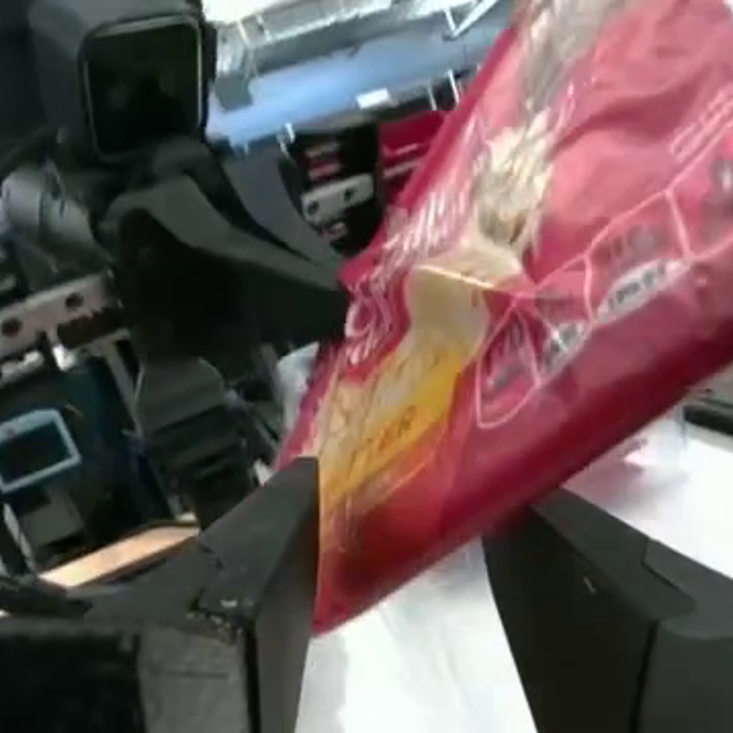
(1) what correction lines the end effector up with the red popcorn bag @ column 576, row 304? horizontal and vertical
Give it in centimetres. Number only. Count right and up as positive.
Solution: [1.8, 3.5]
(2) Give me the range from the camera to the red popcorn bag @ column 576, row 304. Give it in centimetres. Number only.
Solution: 7.7
